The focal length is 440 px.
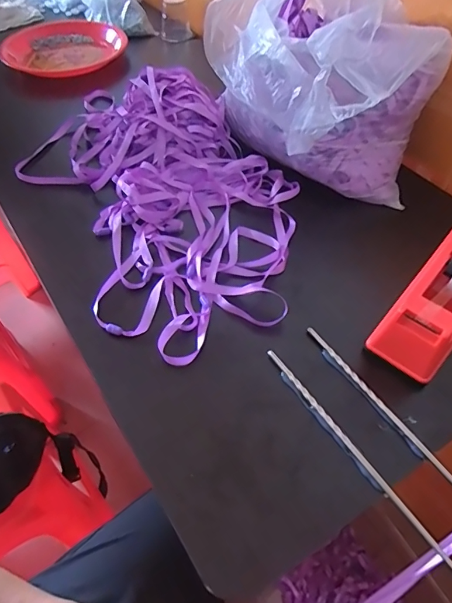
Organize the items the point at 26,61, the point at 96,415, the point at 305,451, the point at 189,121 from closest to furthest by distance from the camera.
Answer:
the point at 305,451 → the point at 189,121 → the point at 26,61 → the point at 96,415

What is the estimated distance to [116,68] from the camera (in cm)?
83.9

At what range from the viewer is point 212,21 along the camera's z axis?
0.545m

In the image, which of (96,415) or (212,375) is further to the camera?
(96,415)

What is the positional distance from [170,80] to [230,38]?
0.113m

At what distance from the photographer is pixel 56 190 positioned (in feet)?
1.915

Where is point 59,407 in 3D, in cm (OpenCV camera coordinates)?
(-46.2, 29.4, 119.9)

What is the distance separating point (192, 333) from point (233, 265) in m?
0.098

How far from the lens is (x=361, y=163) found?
0.550 meters

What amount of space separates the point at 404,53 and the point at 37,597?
632mm

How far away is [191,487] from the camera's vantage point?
35.7cm

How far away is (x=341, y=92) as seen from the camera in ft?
1.666

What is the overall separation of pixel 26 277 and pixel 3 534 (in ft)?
3.286

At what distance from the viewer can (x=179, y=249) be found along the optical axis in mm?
512

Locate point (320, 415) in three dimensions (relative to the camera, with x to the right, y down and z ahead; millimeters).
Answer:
(80, 97, 394)

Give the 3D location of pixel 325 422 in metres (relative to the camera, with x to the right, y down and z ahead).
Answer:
(0.083, 0.102, 0.391)

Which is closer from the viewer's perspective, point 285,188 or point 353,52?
point 353,52

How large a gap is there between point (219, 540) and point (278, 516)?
0.048m

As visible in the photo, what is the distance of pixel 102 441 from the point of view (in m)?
1.204

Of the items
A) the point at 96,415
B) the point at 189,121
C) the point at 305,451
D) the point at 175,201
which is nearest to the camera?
the point at 305,451

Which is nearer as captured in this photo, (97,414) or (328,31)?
(328,31)

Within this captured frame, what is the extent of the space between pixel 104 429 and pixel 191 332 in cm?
89.2

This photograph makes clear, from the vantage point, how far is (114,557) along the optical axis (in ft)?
1.595
